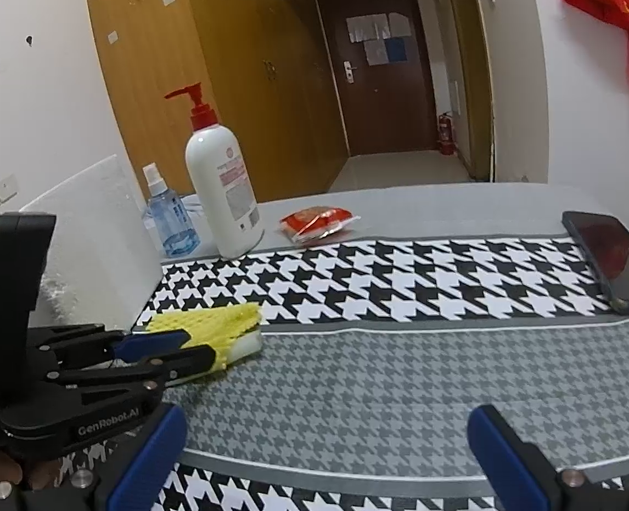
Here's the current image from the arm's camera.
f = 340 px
How much farther the spot at pixel <366, 127> is than the spot at pixel <50, 248> from the camera: 131.7 inches.
Out of the yellow sleeve at <217, 323> and the spot at pixel <326, 242>, the one further from the camera is the spot at pixel <326, 242>.
The vector from the spot at pixel <445, 92> to the yellow sleeve at <217, 323> has a length of 146.5 inches.
In the real scene, the spot at pixel <50, 248> and the spot at pixel <423, 243> are separated by 13.0 inches, point to point.
The spot at pixel <250, 284> has a depth from the camera of 12.4 inches.
